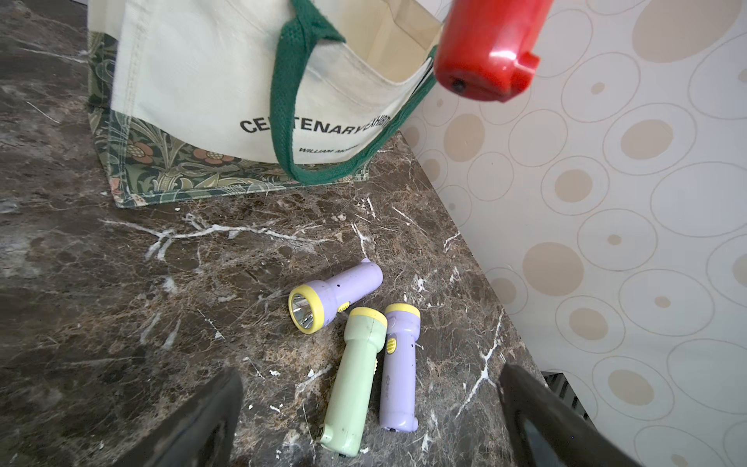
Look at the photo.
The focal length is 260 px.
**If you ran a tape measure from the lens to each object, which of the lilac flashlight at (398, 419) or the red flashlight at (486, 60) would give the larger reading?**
the lilac flashlight

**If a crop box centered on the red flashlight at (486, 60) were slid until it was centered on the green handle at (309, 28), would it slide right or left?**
left

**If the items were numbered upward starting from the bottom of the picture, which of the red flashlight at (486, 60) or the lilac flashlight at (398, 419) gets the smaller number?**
the lilac flashlight

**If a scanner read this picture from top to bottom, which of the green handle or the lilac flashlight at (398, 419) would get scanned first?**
the green handle

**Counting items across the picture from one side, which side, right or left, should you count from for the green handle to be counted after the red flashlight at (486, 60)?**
right

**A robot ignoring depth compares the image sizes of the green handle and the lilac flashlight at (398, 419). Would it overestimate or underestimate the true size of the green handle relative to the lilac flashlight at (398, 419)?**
overestimate

